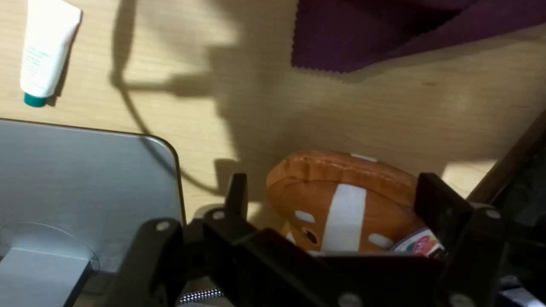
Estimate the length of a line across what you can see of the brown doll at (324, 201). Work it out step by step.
Physical size ≈ 8.3 cm
Edges: (270, 202), (414, 200)
Size in pixels = √((414 - 270)² + (202 - 200)²) = 144 px
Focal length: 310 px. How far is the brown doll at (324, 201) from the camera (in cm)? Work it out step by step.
Depth = focal length · physical size / size in pixels = 310 · 8.3 / 144 = 17.9 cm
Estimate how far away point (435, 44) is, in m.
0.158
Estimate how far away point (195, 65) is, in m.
0.182
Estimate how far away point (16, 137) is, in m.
0.218
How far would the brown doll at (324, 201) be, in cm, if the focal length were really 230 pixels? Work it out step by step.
Depth = focal length · physical size / size in pixels = 230 · 8.3 / 144 = 13.3 cm
